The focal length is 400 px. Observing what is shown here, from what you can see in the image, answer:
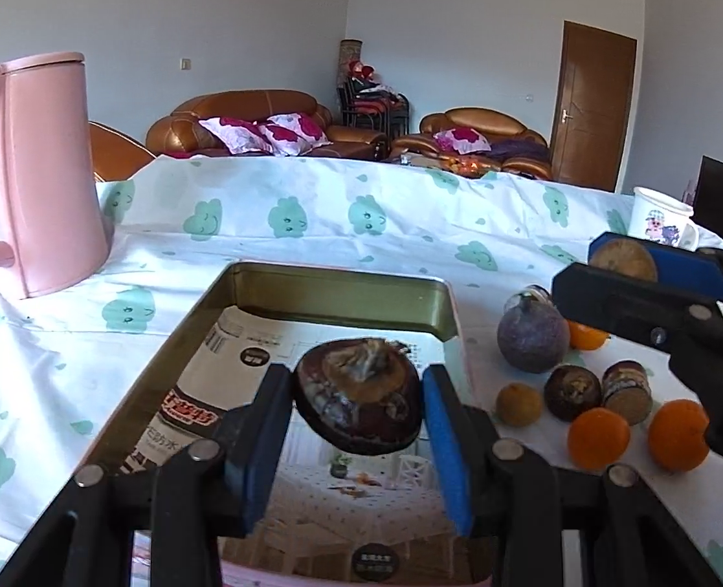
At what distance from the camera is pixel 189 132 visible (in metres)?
2.246

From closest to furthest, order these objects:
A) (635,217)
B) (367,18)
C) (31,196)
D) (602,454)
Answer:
(602,454) < (31,196) < (635,217) < (367,18)

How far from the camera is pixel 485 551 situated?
0.128 m

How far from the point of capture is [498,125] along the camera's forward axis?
3620mm

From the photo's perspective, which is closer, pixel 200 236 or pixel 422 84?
pixel 200 236

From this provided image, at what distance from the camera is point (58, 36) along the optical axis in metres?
1.384

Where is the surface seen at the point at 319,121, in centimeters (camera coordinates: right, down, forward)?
(-40.1, -164.4, 351.8)

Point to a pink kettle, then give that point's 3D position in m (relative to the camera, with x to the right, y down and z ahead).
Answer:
[22, 176], at (-0.285, -0.094, 0.230)

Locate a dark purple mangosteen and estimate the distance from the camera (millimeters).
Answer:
[358, 396], 106 millimeters

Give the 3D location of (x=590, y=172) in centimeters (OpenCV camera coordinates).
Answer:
(259.3, -133.1, 377.7)

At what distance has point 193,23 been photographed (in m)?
2.256

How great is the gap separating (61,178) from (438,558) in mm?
387

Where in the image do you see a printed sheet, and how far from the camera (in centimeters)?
(239, 364), 23.2 centimeters

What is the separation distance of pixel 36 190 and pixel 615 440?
44.9cm

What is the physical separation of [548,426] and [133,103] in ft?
9.289

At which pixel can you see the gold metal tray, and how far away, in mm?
(342, 289), 270 mm

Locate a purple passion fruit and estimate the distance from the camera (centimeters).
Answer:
(533, 338), 23.0 centimeters

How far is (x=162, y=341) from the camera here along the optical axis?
0.803 ft

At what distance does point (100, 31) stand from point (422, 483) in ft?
9.039

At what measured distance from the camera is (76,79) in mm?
245

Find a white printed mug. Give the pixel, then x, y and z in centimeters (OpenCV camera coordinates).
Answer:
(659, 218), at (39.8, -9.4, 41.0)

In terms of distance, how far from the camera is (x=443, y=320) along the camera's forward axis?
262mm

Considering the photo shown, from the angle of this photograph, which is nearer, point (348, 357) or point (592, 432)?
point (348, 357)
